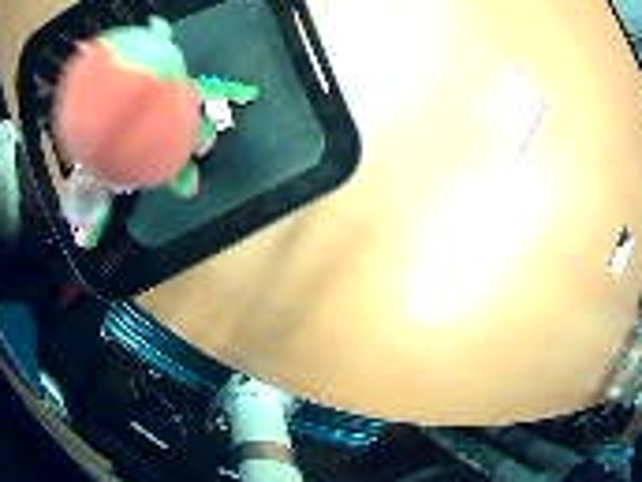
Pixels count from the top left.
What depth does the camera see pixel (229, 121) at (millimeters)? about 349 mm
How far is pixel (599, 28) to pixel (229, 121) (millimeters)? about 1047 mm
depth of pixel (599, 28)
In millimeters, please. about 377 mm
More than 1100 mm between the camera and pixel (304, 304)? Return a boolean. false
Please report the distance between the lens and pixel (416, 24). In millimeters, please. about 347 mm
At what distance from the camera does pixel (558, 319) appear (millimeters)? about 649 mm
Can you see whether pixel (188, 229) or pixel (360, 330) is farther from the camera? pixel (360, 330)
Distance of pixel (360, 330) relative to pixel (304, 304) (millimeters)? about 108 mm
